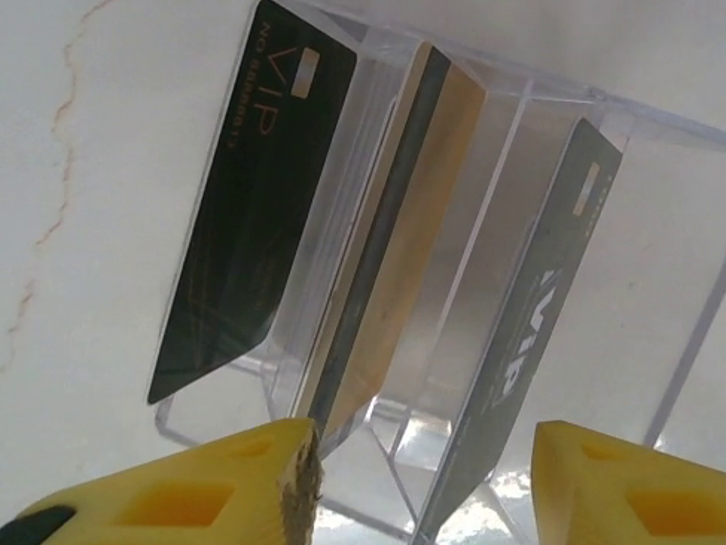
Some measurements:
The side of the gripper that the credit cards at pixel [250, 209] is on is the left.
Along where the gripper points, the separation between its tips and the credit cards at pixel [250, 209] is 51 mm.
